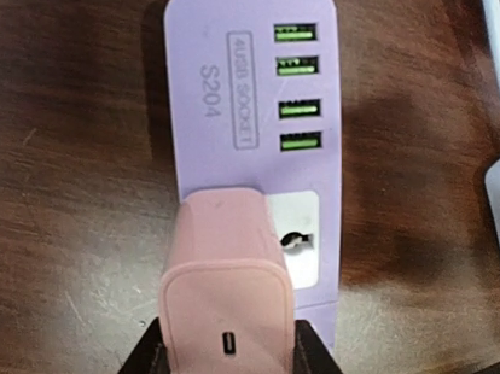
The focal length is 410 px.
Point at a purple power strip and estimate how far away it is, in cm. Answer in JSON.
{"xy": [225, 48], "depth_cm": 11.0}
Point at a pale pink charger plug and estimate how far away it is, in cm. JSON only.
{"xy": [225, 290], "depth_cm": 7.5}
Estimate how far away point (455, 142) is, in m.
0.164
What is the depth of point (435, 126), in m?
0.161
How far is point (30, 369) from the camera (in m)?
0.149
